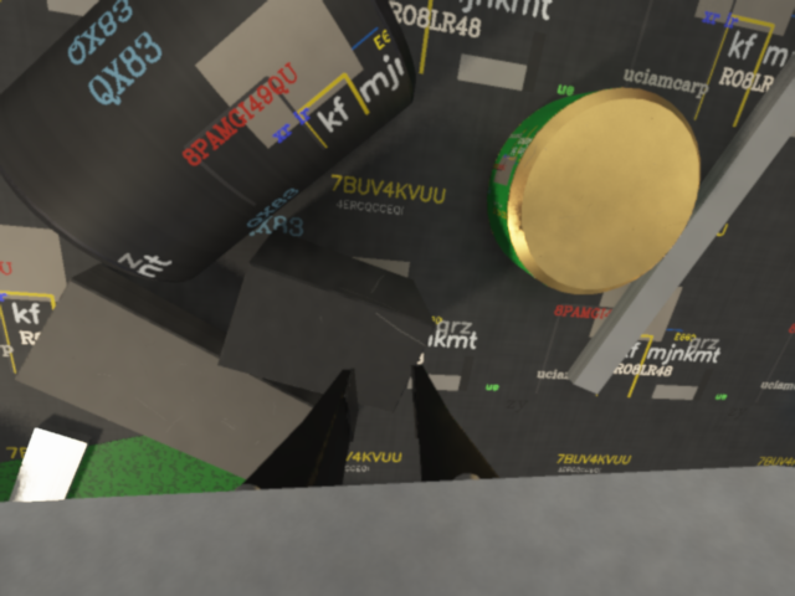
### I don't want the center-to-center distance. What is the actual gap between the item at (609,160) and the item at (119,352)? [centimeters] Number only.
11.6

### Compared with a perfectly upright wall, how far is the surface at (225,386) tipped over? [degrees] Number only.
90

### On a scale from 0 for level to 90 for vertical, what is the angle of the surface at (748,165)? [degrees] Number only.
0

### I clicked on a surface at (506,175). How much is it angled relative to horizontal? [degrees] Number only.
90

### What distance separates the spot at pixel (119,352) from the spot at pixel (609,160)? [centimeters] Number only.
22.0

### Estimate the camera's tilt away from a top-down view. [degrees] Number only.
23

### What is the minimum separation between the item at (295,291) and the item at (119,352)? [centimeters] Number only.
1.8

